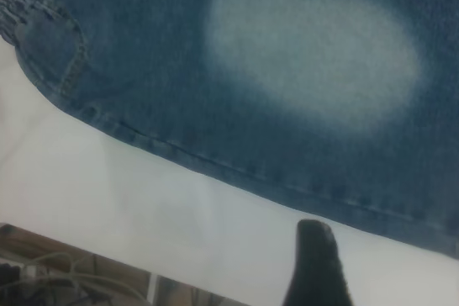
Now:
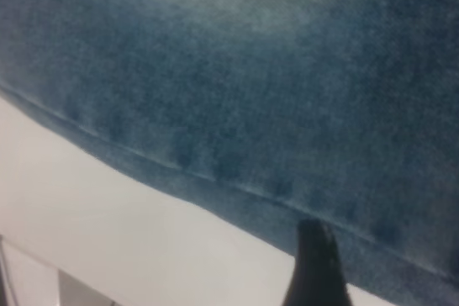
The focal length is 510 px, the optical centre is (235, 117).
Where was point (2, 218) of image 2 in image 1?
[142, 252]
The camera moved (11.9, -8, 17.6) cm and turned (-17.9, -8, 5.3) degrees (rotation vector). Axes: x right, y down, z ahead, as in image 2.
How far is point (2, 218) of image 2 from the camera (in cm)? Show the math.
Same point in image 1: (142, 252)
Lens distortion: small
With the camera's turn undone = (142, 252) rotated by (17.9, 8, -5.3) degrees = (222, 93)
Shift in x = 222 − 2 = 220 px
Pixels from centre = 222 − 235 = -13 px
Depth = (focal length × move right − pixels from centre × move ahead) / shift = (510 × 11.9 − (-13) × 17.6) / 220 = (6069 − (-228.8)) / 220 = 6297.8 / 220 = 28.6 cm
